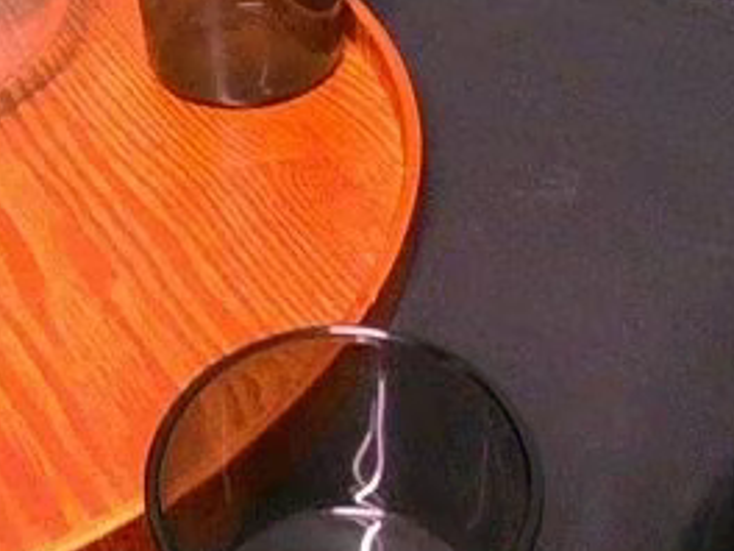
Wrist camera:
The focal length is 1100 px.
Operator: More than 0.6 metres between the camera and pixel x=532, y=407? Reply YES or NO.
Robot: NO.
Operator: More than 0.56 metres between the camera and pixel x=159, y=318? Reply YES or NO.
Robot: NO.
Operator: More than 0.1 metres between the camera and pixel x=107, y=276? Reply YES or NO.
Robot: YES.
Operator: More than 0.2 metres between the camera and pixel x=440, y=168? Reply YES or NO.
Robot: YES.
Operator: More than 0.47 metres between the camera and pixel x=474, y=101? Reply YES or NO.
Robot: NO.
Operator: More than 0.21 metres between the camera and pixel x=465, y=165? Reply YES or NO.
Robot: YES.
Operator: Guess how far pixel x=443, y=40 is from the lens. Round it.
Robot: About 0.38 metres.
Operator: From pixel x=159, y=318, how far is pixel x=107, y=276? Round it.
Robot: About 0.02 metres.
